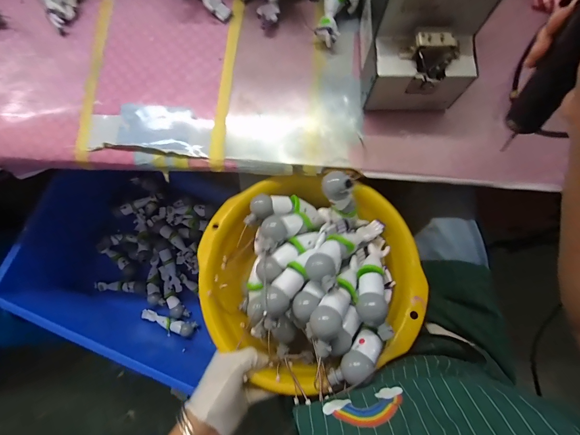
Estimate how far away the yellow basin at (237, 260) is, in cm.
40.2
